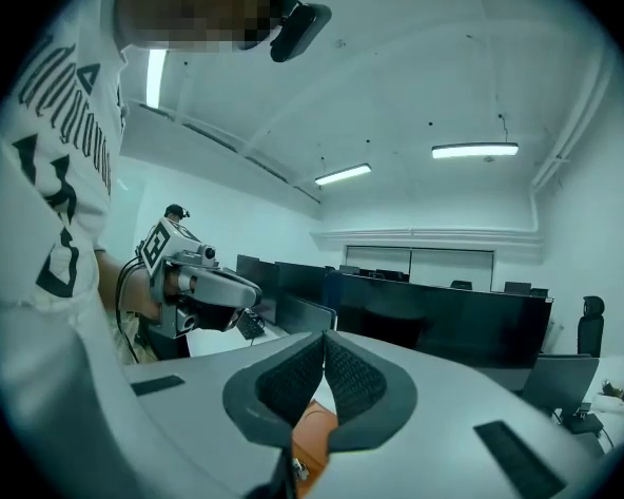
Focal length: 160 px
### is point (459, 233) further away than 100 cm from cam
yep

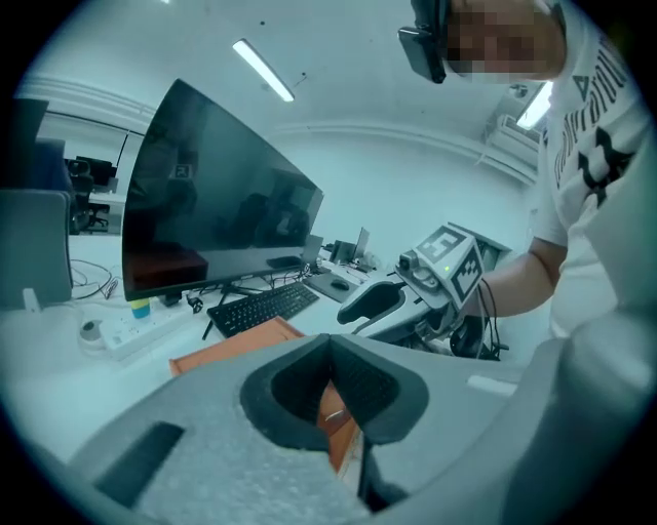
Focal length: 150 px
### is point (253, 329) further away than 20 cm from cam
yep

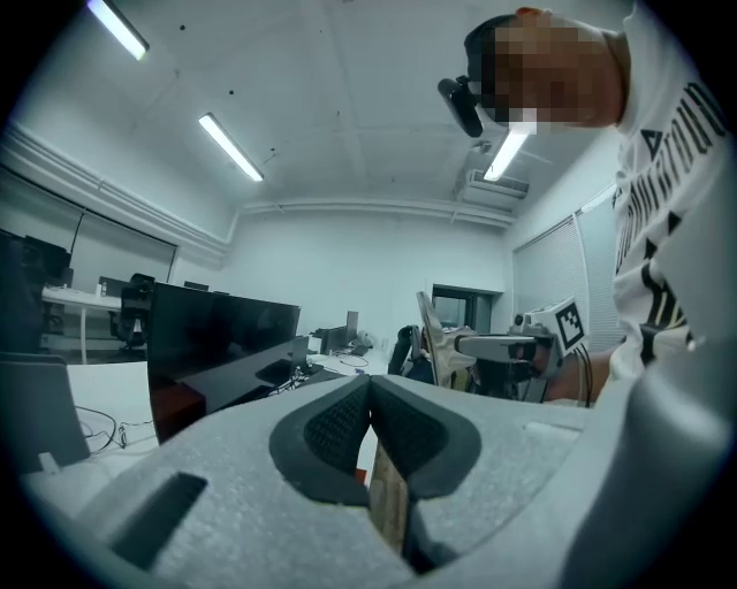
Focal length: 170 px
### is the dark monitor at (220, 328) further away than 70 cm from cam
nope

